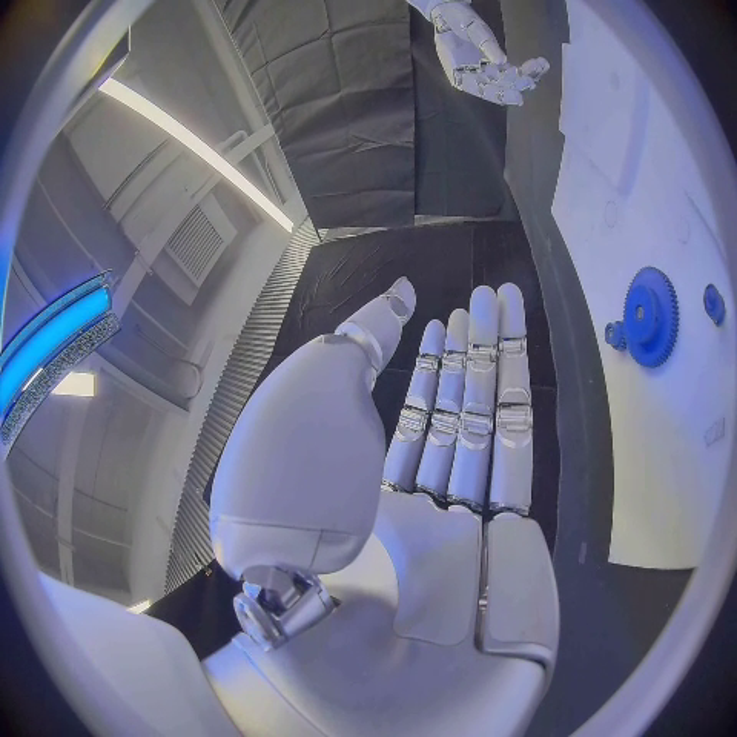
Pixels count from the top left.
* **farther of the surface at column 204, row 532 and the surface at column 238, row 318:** surface at column 238, row 318
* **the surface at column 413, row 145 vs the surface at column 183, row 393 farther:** surface at column 183, row 393
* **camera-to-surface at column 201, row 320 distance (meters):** 1.60
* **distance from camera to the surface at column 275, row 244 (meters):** 1.80
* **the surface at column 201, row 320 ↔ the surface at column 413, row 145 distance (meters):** 2.08
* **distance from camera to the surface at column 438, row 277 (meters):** 0.92
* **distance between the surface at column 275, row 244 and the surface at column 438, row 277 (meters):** 1.67
